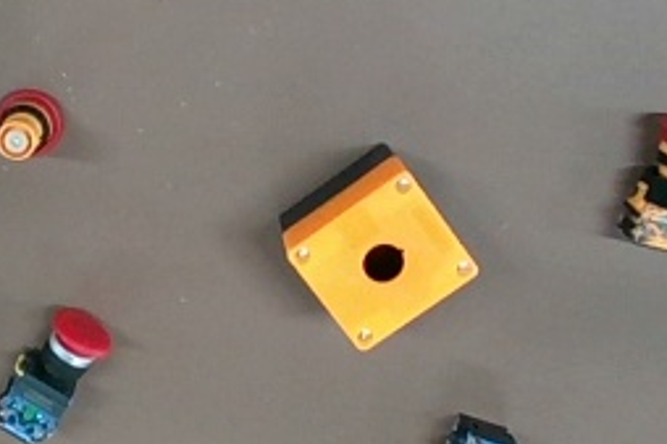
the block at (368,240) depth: 53.3 cm
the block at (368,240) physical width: 7.8 cm
